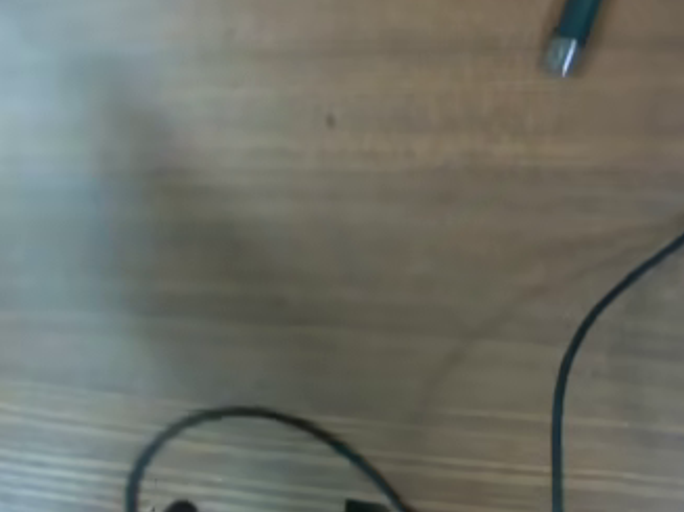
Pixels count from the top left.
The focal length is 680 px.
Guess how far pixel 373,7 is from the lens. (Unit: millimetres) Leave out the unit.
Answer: 328
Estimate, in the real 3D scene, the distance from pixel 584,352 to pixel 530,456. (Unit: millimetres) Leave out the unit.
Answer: 58
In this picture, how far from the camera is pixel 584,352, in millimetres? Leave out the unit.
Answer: 327
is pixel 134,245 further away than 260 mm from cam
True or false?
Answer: true
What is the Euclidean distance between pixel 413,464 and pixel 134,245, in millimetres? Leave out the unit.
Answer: 187
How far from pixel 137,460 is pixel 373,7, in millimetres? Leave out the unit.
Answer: 272
